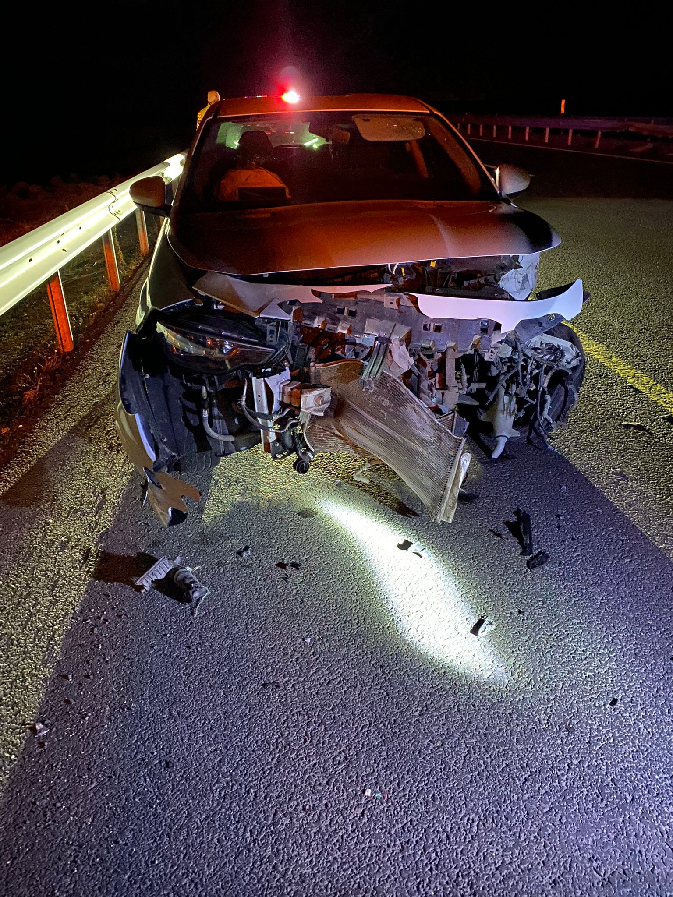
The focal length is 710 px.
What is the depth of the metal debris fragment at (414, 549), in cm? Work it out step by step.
Edge pixels: (396, 544), (428, 555)
True span: about 16.0 cm
Span in pixels = sqrt((428 - 396)^2 + (555 - 544)^2) = 34 px
Distance from the camera = focal length * true span / span in pixels = 710 * 16.0 / 34 = 334.1 cm
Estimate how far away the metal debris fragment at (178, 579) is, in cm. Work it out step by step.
Edge pixels: (148, 568), (206, 597)
True span: about 28.3 cm
Span in pixels = sqrt((206 - 148)^2 + (597 - 568)^2) = 65 px
Distance from the camera = focal length * true span / span in pixels = 710 * 28.3 / 65 = 309.1 cm
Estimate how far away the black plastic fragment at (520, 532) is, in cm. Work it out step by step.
Edge pixels: (519, 508), (529, 556)
True span: about 24.3 cm
Span in pixels = sqrt((529 - 519)^2 + (556 - 508)^2) = 49 px
Distance from the camera = focal length * true span / span in pixels = 710 * 24.3 / 49 = 352.1 cm
